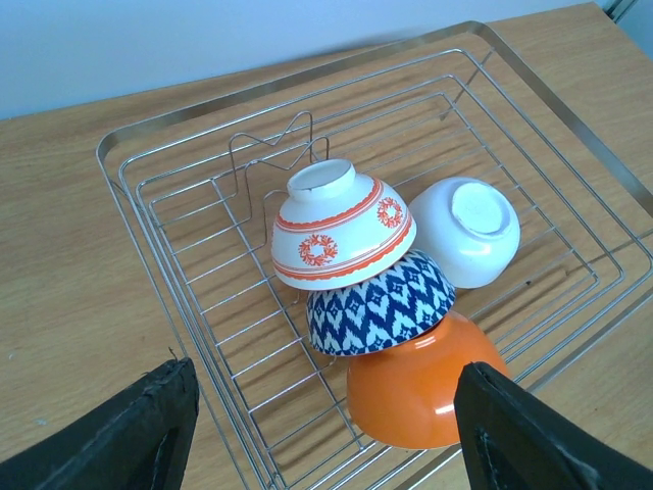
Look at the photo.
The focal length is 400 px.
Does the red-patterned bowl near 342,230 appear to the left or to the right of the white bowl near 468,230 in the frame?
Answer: left
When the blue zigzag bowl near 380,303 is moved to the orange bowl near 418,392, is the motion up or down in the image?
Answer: down
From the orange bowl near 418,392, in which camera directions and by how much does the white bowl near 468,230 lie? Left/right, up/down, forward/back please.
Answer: 2.6 inches right / 4.0 inches up / 4.0 inches forward
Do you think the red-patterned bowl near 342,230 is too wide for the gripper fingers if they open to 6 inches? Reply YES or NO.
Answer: NO
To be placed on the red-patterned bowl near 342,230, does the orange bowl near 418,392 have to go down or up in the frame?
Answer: up
